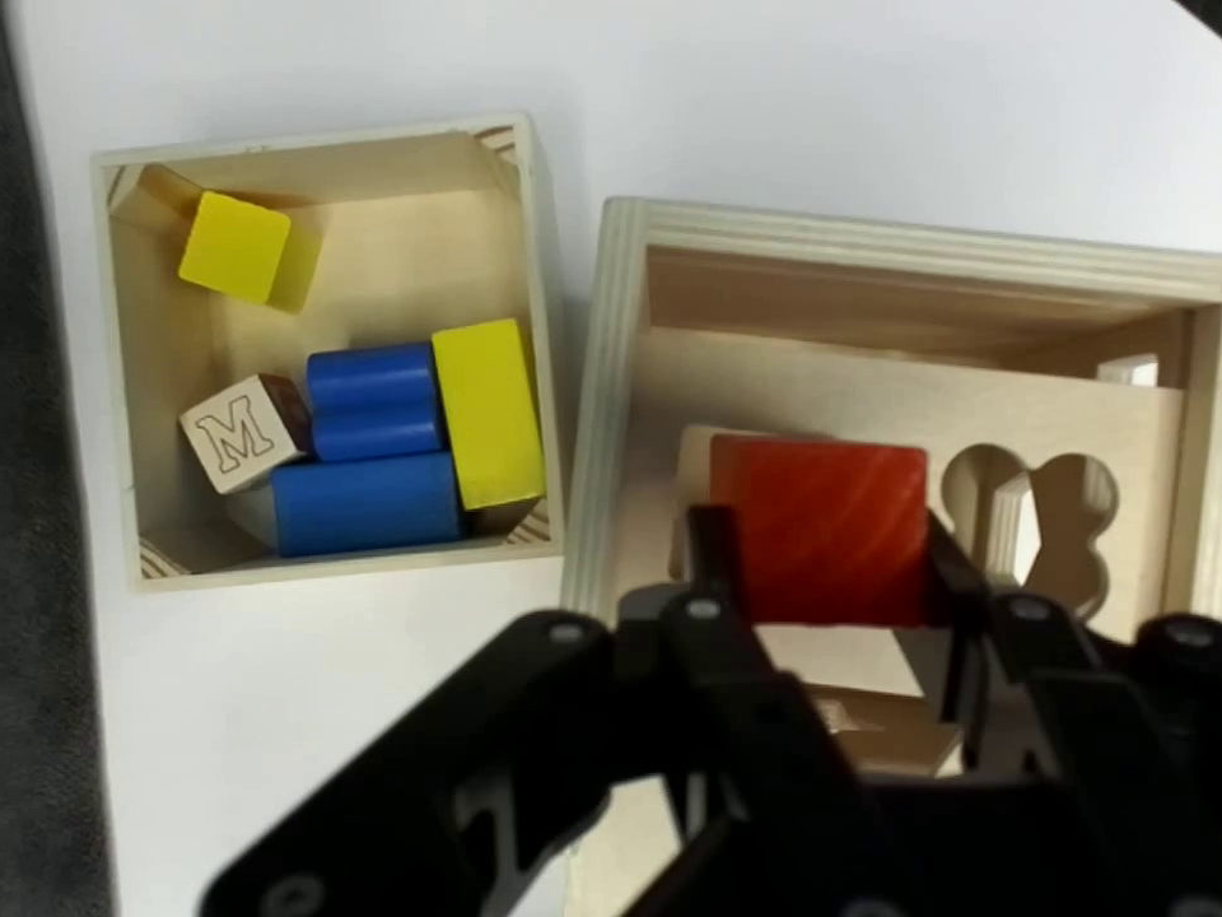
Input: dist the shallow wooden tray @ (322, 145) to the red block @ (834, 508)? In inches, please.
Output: Approx. 8.1 inches.
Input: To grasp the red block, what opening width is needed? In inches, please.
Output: Approx. 1.2 inches.
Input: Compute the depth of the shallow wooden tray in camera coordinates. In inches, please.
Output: Approx. 11.0 inches.
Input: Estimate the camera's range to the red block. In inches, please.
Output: Approx. 5.9 inches.
